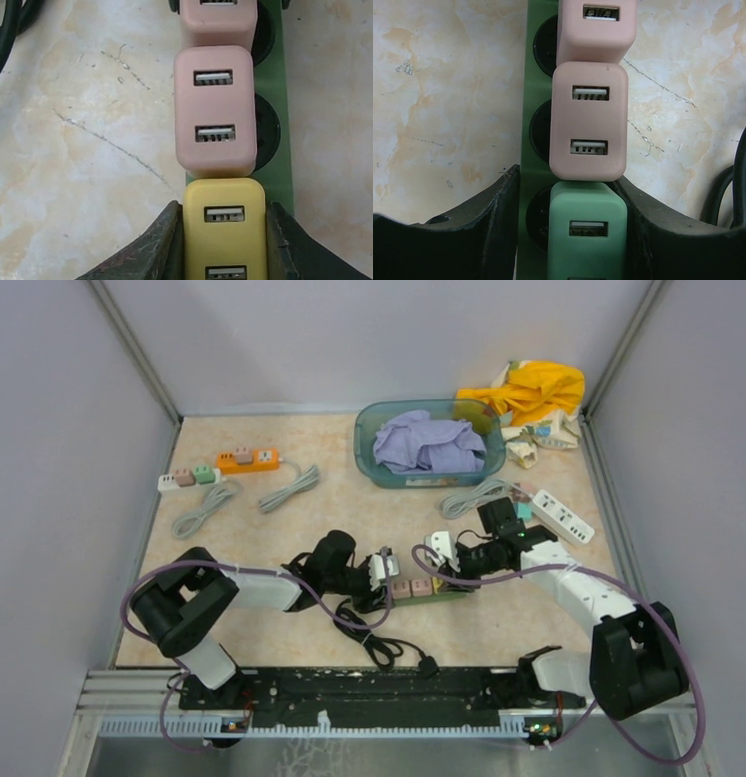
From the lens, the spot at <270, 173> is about 18 cm away.
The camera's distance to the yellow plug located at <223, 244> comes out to 13 cm.
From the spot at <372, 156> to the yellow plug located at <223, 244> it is 13 cm.
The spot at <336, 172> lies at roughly 22 cm from the camera.
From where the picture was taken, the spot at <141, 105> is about 23 cm away.
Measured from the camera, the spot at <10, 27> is 21 cm away.
